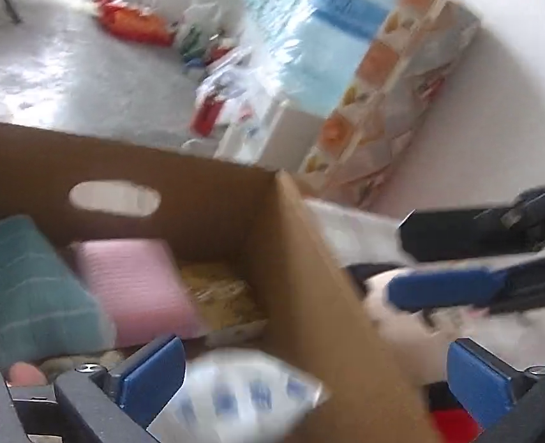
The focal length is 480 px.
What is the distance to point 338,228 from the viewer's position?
0.600m

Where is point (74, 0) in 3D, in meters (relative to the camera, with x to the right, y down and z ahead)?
(-1.137, -1.237, 2.344)

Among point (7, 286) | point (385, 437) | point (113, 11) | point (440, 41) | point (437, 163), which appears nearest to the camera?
point (385, 437)

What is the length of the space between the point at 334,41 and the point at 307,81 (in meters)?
0.121

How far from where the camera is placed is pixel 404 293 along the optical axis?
0.689 ft

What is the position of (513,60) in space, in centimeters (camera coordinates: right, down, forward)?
(49.6, -34.2, 87.2)

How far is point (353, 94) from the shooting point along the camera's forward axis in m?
1.010

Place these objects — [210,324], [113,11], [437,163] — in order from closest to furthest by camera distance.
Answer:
[210,324]
[437,163]
[113,11]

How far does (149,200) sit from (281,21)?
1627mm

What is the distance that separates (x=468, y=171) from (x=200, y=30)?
1.760m

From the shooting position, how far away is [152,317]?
33.0 centimetres

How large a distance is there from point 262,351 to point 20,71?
155.2cm

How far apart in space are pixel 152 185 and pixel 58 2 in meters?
2.408

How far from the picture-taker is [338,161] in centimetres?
106.1

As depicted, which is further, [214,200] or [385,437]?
[214,200]

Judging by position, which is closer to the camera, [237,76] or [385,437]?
[385,437]

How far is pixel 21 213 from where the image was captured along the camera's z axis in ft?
1.147

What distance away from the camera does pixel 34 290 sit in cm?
28.8

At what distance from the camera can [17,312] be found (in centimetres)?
27.4

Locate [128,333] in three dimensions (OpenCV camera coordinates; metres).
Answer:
(-0.100, 0.076, 0.315)

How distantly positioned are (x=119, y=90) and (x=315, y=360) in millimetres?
1603

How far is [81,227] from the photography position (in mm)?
376

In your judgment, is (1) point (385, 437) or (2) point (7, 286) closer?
(1) point (385, 437)
